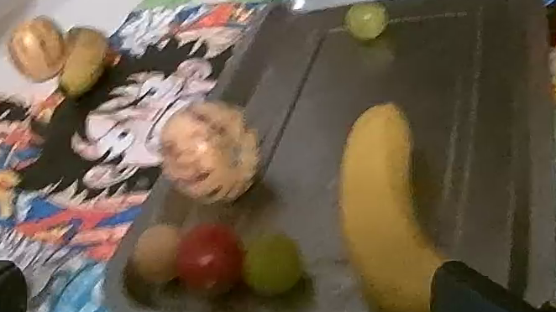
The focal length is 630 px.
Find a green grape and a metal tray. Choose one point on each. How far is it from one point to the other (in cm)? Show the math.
Green grape: at (273, 263), depth ≈ 26.2 cm
Metal tray: at (489, 7), depth ≈ 37.9 cm
Offset across the image ≈ 20.0 cm
Depth offset = 37.9 − 26.2 = 11.7 cm
Distance = √(offset across the image² + depth offset²) = √(20.0² + 11.7²) = 23.2 cm
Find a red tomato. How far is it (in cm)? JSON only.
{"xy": [209, 257], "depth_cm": 27.1}
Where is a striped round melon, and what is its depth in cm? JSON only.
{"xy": [209, 152], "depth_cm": 30.5}
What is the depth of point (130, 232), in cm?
31.9
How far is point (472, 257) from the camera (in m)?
0.24
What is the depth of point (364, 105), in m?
0.35
